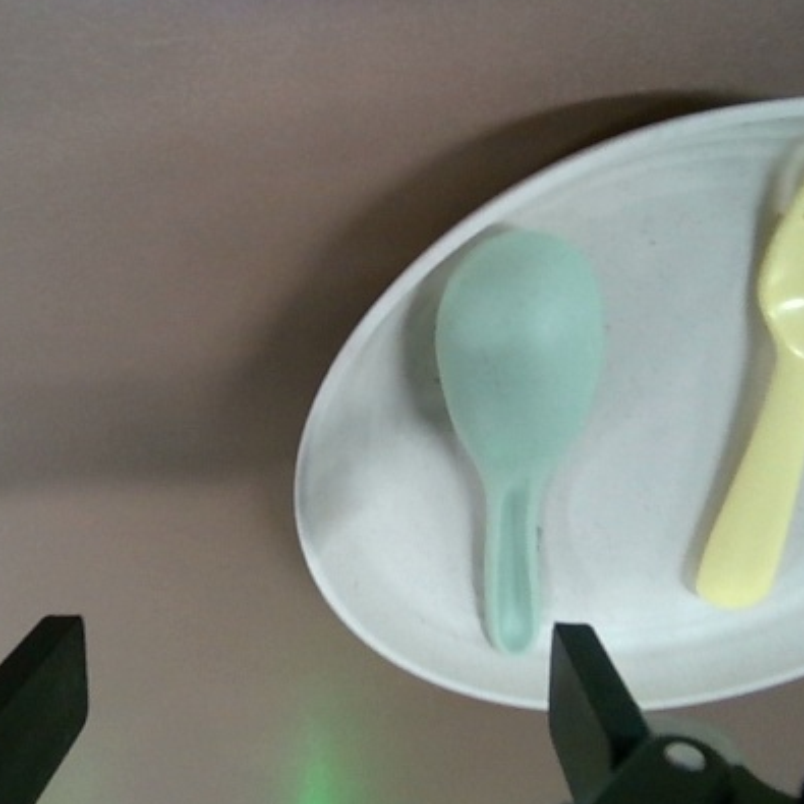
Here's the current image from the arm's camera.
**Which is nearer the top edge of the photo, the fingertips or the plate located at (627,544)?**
the plate located at (627,544)

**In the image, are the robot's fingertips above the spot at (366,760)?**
yes

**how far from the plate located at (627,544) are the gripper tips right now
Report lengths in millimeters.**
approx. 115mm

